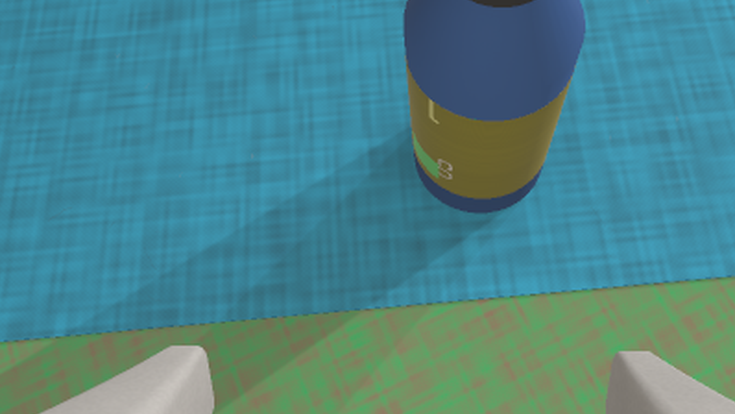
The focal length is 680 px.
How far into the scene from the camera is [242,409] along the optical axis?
0.243 m

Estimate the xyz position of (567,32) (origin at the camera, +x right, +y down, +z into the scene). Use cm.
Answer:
(5.4, -4.7, 17.7)

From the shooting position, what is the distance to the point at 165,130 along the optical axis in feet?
0.944

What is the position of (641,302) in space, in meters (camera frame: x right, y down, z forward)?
(0.100, 0.035, 0.242)

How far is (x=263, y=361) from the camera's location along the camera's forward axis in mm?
249

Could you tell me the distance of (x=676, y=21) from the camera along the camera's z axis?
28.3cm

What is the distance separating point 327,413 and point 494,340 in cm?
6.4

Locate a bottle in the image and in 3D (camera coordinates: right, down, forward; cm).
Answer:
[492,43], at (3.2, -4.2, 17.0)

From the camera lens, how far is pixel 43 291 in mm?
267

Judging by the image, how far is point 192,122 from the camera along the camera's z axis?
0.288m

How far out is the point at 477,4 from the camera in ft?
0.542

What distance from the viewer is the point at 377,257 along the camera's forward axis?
25.8cm
